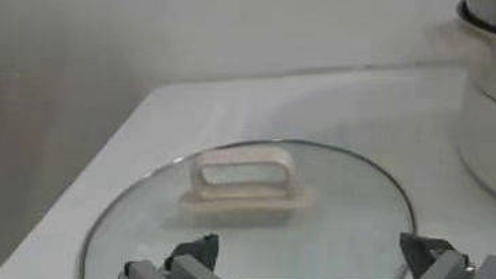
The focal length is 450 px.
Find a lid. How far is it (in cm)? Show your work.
Pixel: (305, 209)
Edge pixels: (79, 257), (406, 195)
Apparent size = √((406 − 79)² + (257 − 195)²) = 333 px
True size ≈ 29.0 cm
Depth = focal length × true size / apparent size = 450 × 29.0 / 333 = 39.2 cm
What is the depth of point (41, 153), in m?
0.845
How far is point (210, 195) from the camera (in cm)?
39.3
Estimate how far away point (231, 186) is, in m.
0.386
